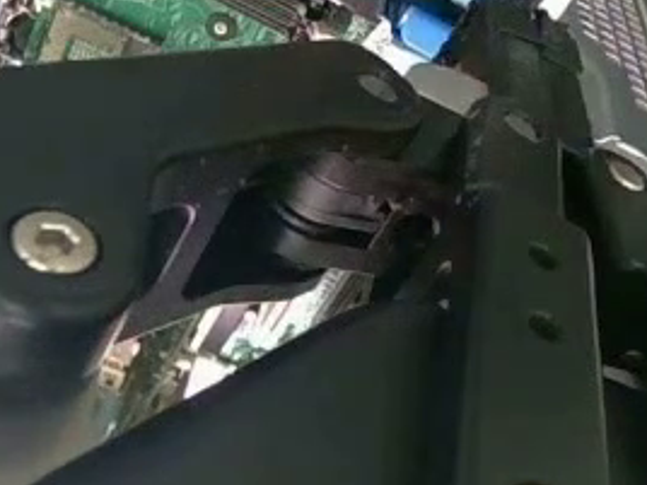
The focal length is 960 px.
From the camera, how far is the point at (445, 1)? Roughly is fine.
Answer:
Depth: 20 cm.
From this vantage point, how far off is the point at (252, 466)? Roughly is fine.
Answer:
The point at (252, 466) sits about 7 cm away.
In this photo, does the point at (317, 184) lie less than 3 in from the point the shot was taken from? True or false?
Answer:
false
